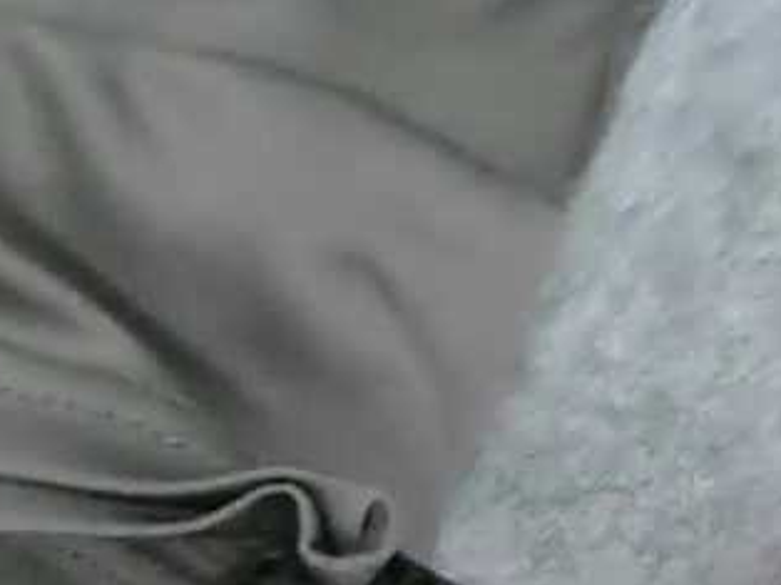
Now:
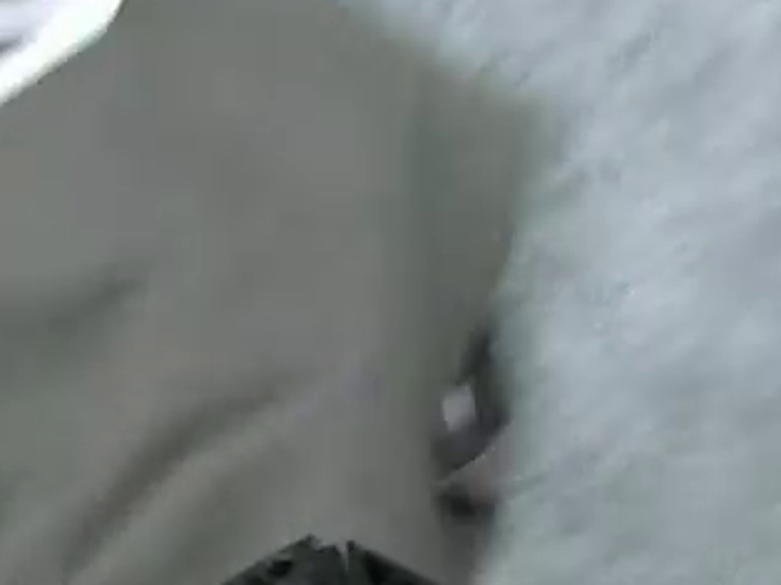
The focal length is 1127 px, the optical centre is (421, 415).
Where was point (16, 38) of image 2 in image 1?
out of view
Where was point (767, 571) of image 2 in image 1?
out of view
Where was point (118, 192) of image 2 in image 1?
out of view
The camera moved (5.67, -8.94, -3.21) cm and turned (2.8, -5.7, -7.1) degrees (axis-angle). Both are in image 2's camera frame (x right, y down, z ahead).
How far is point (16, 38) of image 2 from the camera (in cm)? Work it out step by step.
In image 1: out of view, so can't triangulate
Estimated depth: about 18.0 cm
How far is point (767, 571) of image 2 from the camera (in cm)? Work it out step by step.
In image 1: out of view, so can't triangulate
Estimated depth: about 23.2 cm
